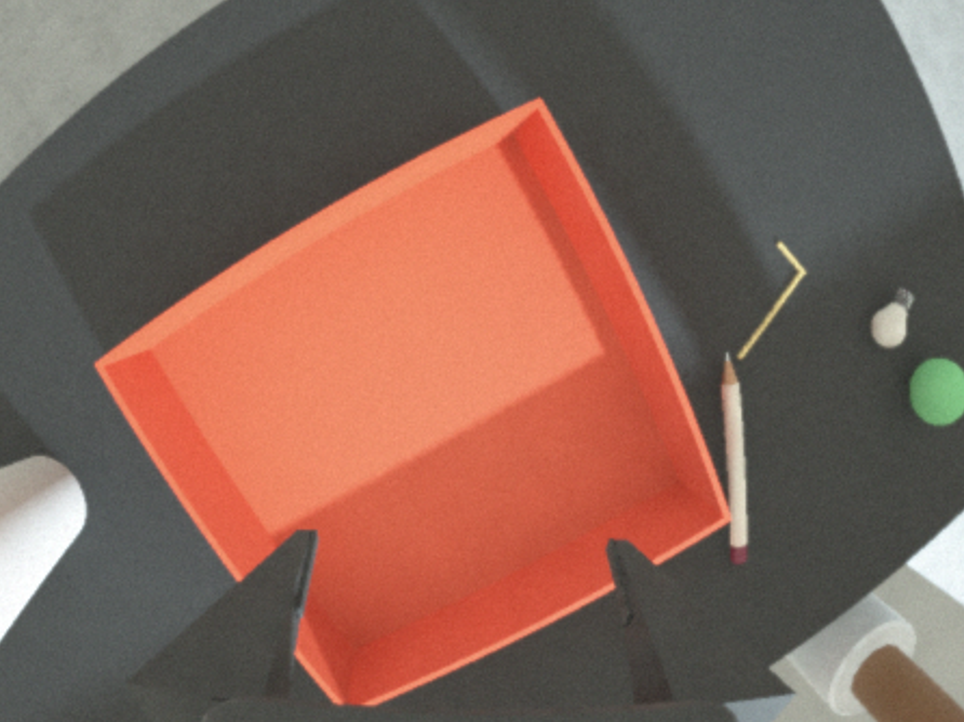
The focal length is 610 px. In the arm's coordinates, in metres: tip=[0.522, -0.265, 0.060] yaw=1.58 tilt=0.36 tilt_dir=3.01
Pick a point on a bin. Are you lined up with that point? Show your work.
Bin: pixel (429, 409)
Going straight down, the gripper lands at: (434, 406)
Offset right in the picture ≈ -0.003 m
Offset up in the picture ≈ -0.001 m
Picture right, in the arm's axes = (cos(yaw), sin(yaw)) = (cos(1.58), sin(1.58)) = (-0.009, 1.000)
Picture up, in the arm's axes = (-sin(yaw), cos(yaw)) = (-1.000, -0.009)
Move = offset right × picture right + offset up × picture up = -0.003 × (-0.009, 1.000) + (-0.001) × (-1.000, -0.009) = (0.001, -0.003) m
Target = tip + move = (0.522, -0.265) + (0.001, -0.003) = (0.523, -0.268) m
Distance to move = √(0.001² + (-0.003)²) = 0.003 m
Lined up (within 0.02 m)? 0.003 < 0.02, so yes
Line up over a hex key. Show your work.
Hex key: pixel (779, 301)
Going straight down, the gripper lands at: (434, 406)
Offset right in the picture ≈ 0.190 m
Offset up in the picture ≈ 0.067 m
Picture right, in the arm's axes = (cos(yaw), sin(yaw)) = (cos(1.58), sin(1.58)) = (-0.009, 1.000)
Picture up, in the arm's axes = (-sin(yaw), cos(yaw)) = (-1.000, -0.009)
Move = offset right × picture right + offset up × picture up = 0.190 × (-0.009, 1.000) + 0.067 × (-1.000, -0.009) = (-0.069, 0.189) m
Target = tip + move = (0.522, -0.265) + (-0.069, 0.189) = (0.453, -0.076) m
Distance to move = √((-0.069)² + 0.189²) = 0.201 m
Lined up to begin with (within 0.02 m)? 0.201 ≥ 0.02, so no
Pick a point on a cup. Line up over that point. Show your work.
Cup: pixel (1, 541)
Going straight down, the gripper lands at: (434, 406)
Offset right in the picture ≈ -0.193 m
Offset up in the picture ≈ -0.044 m
Picture right, in the arm's axes = (cos(yaw), sin(yaw)) = (cos(1.58), sin(1.58)) = (-0.009, 1.000)
Picture up, in the arm's axes = (-sin(yaw), cos(yaw)) = (-1.000, -0.009)
Move = offset right × picture right + offset up × picture up = -0.193 × (-0.009, 1.000) + (-0.044) × (-1.000, -0.009) = (0.046, -0.193) m
Target = tip + move = (0.522, -0.265) + (0.046, -0.193) = (0.568, -0.458) m
Distance to move = √(0.046² + (-0.193)²) = 0.198 m
Lined up to begin with (within 0.02 m)? 0.198 ≥ 0.02, so no
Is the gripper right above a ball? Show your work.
Ball: pixel (939, 392)
Going straight down, the gripper lands at: (434, 406)
Offset right in the picture ≈ 0.305 m
Offset up in the picture ≈ 0.030 m
Picture right, in the arm's axes = (cos(yaw), sin(yaw)) = (cos(1.58), sin(1.58)) = (-0.009, 1.000)
Picture up, in the arm's axes = (-sin(yaw), cos(yaw)) = (-1.000, -0.009)
Move = offset right × picture right + offset up × picture up = 0.305 × (-0.009, 1.000) + 0.030 × (-1.000, -0.009) = (-0.033, 0.305) m
Target = tip + move = (0.522, -0.265) + (-0.033, 0.305) = (0.489, 0.040) m
Distance to move = √((-0.033)² + 0.305²) = 0.307 m
Lined up (within 0.02 m)? 0.307 ≥ 0.02, so no
